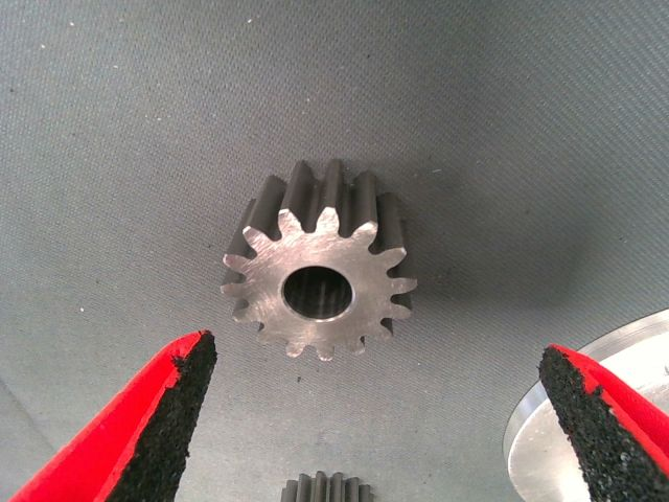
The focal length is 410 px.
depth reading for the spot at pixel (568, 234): 10.5 cm.
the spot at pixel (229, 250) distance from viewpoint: 8.3 cm.
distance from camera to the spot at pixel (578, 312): 11.9 cm.
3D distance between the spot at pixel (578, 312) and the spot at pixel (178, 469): 11.2 cm.
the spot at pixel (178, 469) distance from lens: 7.6 cm.
